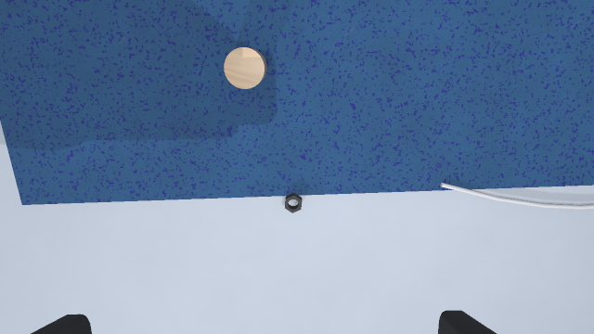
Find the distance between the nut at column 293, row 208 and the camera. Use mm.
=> 369
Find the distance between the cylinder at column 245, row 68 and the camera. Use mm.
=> 306
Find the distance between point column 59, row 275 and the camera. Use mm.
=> 396
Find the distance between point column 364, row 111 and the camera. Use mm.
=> 349
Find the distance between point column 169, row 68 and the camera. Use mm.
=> 335
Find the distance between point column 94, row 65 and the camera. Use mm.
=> 334
